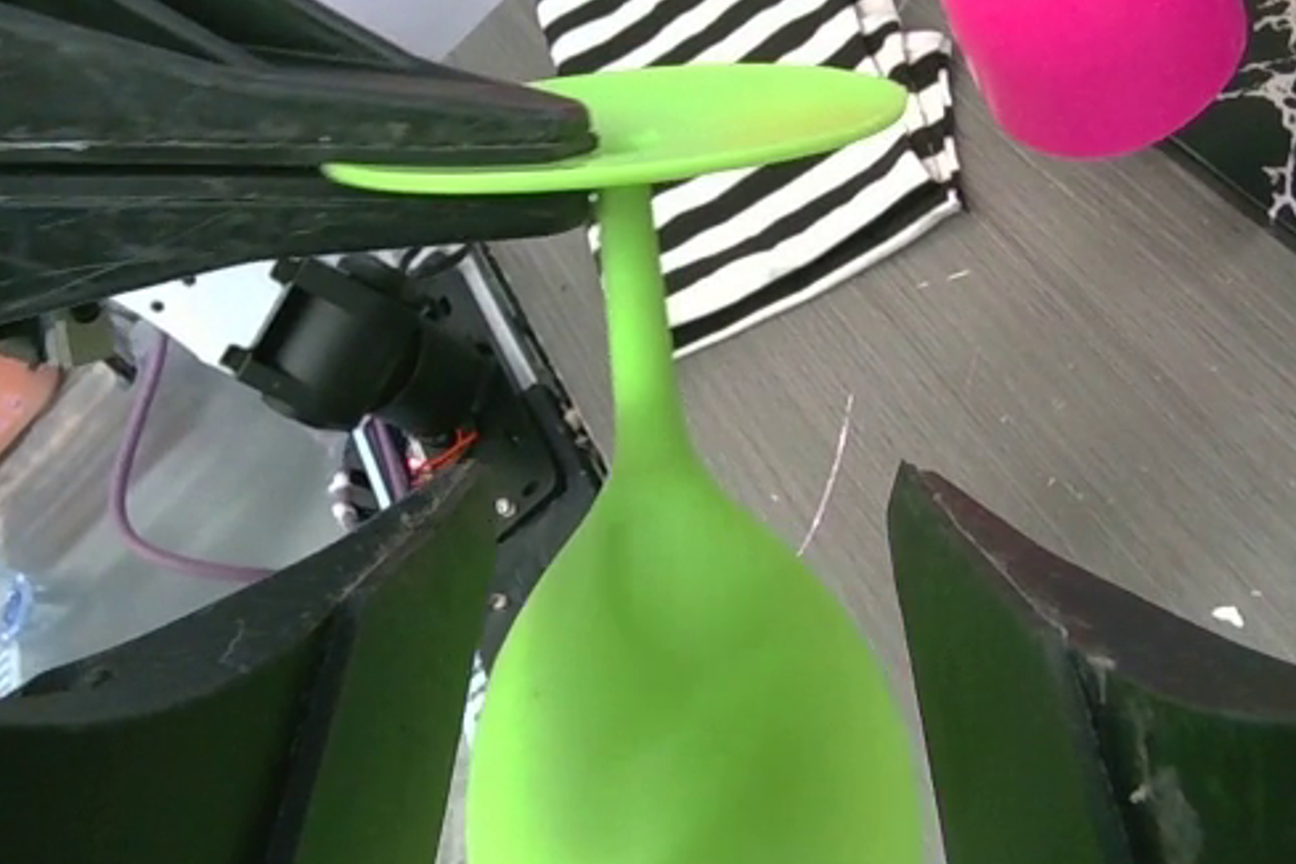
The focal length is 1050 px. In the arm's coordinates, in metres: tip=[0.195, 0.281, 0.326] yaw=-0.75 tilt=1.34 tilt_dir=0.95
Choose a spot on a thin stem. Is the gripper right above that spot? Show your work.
Thin stem: at (650, 425)
Going straight down, the gripper lands at: (688, 488)
Error right in the image ≈ -0.002 m
Error up in the image ≈ 0.008 m
Image right, in the arm's axes = (cos(yaw), sin(yaw)) = (cos(-0.75), sin(-0.75)) = (0.732, -0.682)
Image up, in the arm's axes = (-sin(yaw), cos(yaw)) = (0.682, 0.732)
Move = error right × image right + error up × image up = -0.002 × (0.732, -0.682) + 0.008 × (0.682, 0.732) = (0.004, 0.007) m
Goal = tip + move = (0.195, 0.281) + (0.004, 0.007) = (0.199, 0.288) m
Length of the move = √(0.004² + 0.007²) = 0.008 m
Lined up (within 0.02 m)? 0.008 < 0.02, so yes
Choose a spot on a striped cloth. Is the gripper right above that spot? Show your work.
Striped cloth: at (756, 239)
Going straight down, the gripper lands at: (688, 488)
Error right in the image ≈ -0.122 m (measured in the arm's xy plane; from this camera angle, the point appears right of the landing spot)
Error up in the image ≈ 0.235 m
Image right, in the arm's axes = (cos(yaw), sin(yaw)) = (cos(-0.75), sin(-0.75)) = (0.732, -0.682)
Image up, in the arm's axes = (-sin(yaw), cos(yaw)) = (0.682, 0.732)
Move = error right × image right + error up × image up = -0.122 × (0.732, -0.682) + 0.235 × (0.682, 0.732) = (0.071, 0.255) m
Goal = tip + move = (0.195, 0.281) + (0.071, 0.255) = (0.266, 0.536) m
Length of the move = √(0.071² + 0.255²) = 0.265 m
Lined up (within 0.02 m)? 0.265 ≥ 0.02, so no
